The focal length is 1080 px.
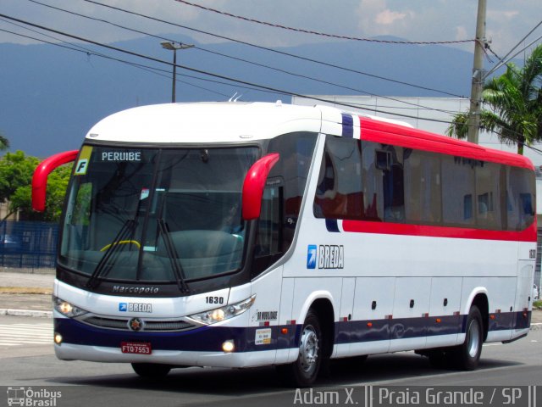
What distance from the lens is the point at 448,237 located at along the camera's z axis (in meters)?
17.1

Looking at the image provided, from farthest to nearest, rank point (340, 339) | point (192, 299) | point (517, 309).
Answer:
point (517, 309) → point (340, 339) → point (192, 299)

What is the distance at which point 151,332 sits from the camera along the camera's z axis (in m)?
12.1

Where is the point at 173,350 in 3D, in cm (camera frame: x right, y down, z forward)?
(-109, 164, 1205)

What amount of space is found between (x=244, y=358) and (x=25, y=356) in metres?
5.72

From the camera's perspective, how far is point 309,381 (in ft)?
44.1

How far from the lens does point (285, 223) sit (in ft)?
42.4

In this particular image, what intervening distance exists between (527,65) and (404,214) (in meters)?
30.2

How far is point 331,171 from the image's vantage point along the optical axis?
14.1m

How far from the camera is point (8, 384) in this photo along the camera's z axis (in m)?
12.5

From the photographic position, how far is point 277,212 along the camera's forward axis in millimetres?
12805

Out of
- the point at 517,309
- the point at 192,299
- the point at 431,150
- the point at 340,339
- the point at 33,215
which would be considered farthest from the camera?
the point at 33,215

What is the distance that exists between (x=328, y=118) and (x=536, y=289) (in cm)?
2964

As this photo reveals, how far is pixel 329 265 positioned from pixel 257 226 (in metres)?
1.87

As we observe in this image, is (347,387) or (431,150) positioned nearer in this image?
(347,387)

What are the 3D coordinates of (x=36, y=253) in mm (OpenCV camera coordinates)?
(-9576, 2026, 44156)

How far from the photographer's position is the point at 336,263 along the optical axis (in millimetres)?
14102

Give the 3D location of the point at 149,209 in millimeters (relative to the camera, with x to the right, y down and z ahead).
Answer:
(-1405, 64, 12484)

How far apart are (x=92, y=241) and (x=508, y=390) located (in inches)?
221

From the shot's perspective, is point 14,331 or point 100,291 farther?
point 14,331

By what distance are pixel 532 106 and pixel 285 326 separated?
110 ft

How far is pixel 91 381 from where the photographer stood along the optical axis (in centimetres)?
1340

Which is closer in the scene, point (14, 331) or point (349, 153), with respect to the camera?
point (349, 153)
